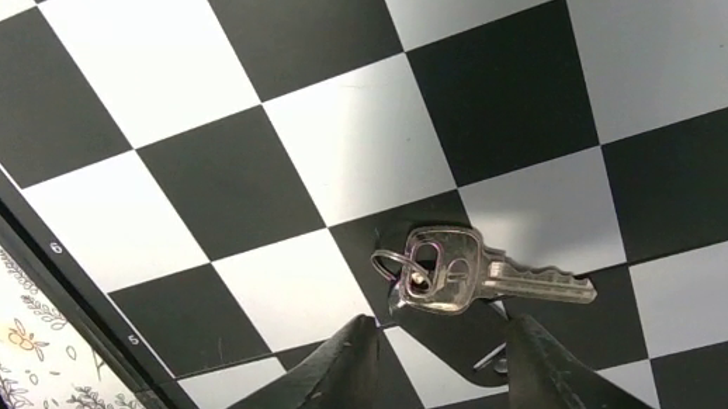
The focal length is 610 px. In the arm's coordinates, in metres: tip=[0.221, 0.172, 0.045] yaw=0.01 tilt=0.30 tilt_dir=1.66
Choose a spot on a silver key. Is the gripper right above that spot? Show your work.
Silver key: at (477, 273)
Where the gripper would land: (442, 294)
Offset right in the picture ≈ 0.009 m
Offset up in the picture ≈ 0.004 m
Picture right, in the arm's axes = (cos(yaw), sin(yaw)) = (cos(0.01), sin(0.01)) = (1.000, 0.010)
Picture up, in the arm's axes = (-sin(yaw), cos(yaw)) = (-0.010, 1.000)
Move = offset right · picture right + offset up · picture up = 0.009 · (1.000, 0.010) + 0.004 · (-0.010, 1.000) = (0.009, 0.004) m
Target = tip + move = (0.221, 0.172) + (0.009, 0.004) = (0.230, 0.176) m
Length of the move = √(0.009² + 0.004²) = 0.010 m
Lined up (within 0.02 m)? 0.010 < 0.02, so yes
